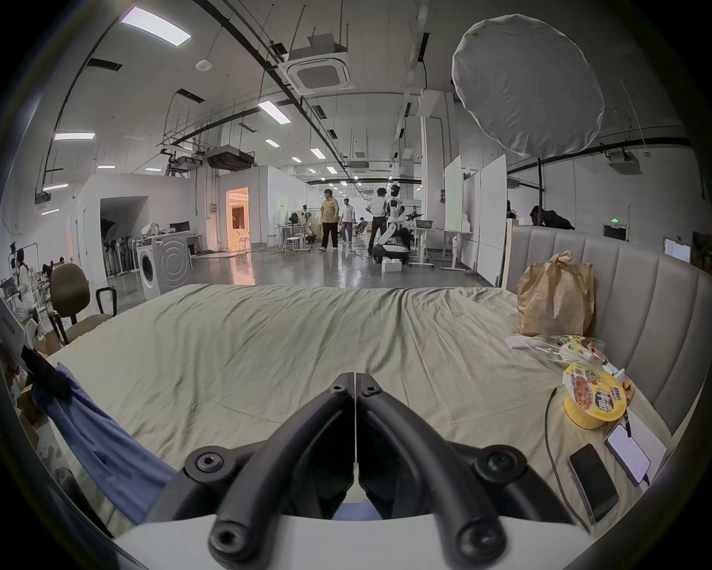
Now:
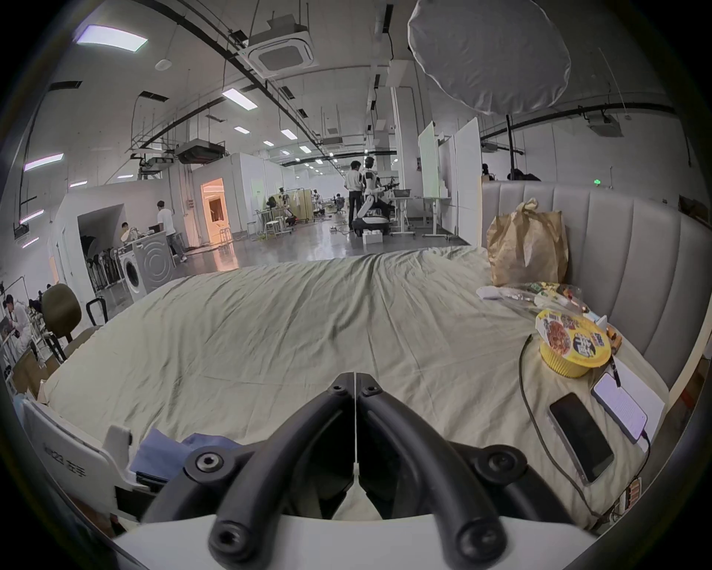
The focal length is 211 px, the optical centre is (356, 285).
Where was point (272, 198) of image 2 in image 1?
[294, 214]
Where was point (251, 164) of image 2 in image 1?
[278, 177]
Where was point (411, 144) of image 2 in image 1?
[436, 176]
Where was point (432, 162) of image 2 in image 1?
[457, 196]
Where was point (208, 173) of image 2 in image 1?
[234, 181]
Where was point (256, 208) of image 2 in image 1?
[277, 222]
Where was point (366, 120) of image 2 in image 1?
[394, 147]
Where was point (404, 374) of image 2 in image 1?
[439, 425]
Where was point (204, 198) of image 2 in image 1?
[228, 204]
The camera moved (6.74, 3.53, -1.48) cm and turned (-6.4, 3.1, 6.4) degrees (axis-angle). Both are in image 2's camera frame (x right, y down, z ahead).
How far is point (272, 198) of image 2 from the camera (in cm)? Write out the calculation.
In image 1: (294, 214)
Lens distortion: too large to triangulate
Depth by eye ≈ 557.3 cm
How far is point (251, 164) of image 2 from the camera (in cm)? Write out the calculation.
In image 1: (278, 177)
Lens distortion: too large to triangulate
Depth by eye ≈ 587.7 cm
